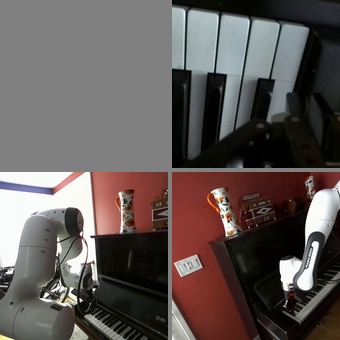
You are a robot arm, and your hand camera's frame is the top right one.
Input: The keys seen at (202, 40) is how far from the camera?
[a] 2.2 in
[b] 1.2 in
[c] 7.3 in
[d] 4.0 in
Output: c
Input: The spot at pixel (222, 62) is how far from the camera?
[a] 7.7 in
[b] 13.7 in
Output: a
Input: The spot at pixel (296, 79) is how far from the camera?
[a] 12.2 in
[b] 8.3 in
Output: b
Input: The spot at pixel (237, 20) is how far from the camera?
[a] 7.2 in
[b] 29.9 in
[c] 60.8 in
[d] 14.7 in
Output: a
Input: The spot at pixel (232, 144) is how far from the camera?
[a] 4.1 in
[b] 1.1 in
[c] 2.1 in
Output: a
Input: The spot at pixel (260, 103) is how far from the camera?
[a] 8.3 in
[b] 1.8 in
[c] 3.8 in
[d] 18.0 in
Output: a
